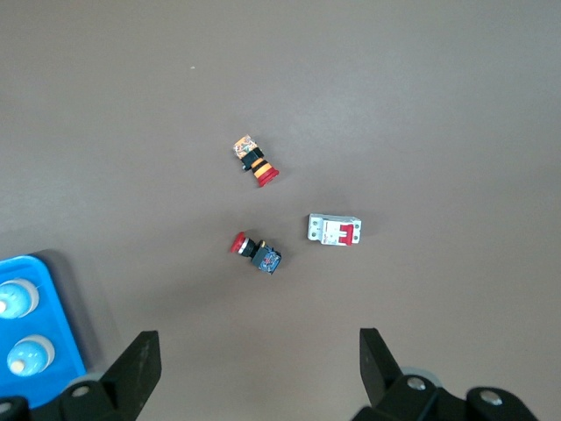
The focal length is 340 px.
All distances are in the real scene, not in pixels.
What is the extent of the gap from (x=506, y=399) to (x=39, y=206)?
2.152ft

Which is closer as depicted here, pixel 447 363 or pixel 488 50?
pixel 488 50

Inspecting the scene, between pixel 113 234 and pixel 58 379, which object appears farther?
pixel 58 379

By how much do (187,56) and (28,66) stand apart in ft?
0.813

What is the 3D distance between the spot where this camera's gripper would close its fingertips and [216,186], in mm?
409

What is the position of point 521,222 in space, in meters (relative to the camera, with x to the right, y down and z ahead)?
(0.398, 0.017, 0.558)

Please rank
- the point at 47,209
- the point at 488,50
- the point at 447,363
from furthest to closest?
the point at 447,363 → the point at 47,209 → the point at 488,50

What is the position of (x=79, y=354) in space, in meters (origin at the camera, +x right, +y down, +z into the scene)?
(-0.341, 0.240, 0.565)

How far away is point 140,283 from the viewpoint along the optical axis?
1.880 feet

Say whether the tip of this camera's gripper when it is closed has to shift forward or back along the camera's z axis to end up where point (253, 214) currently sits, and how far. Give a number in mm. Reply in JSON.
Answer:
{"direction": "forward", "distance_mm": 392}

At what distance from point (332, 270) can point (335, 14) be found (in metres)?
0.402

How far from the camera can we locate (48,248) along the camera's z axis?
1.851 ft

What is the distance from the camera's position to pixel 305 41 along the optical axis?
51.7cm

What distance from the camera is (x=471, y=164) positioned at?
544 millimetres

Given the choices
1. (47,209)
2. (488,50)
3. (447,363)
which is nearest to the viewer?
(488,50)

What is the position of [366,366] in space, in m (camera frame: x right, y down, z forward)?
(0.034, 0.063, 0.138)

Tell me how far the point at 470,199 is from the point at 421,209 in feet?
0.269

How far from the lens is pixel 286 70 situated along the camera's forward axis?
1.715 feet

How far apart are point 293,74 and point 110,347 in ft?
1.830

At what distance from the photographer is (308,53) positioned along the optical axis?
0.519 m

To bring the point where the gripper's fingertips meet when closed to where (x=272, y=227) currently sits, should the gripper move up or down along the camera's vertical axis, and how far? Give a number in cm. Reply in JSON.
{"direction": "up", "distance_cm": 3.4}

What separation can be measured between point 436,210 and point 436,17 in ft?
0.975

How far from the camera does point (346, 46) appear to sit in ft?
1.699

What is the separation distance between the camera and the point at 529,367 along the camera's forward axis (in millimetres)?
597

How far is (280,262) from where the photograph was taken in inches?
22.33

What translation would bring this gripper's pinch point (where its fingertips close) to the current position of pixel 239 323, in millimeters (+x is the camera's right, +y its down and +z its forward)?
(-63, 132, 420)

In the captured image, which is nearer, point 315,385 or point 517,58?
point 517,58
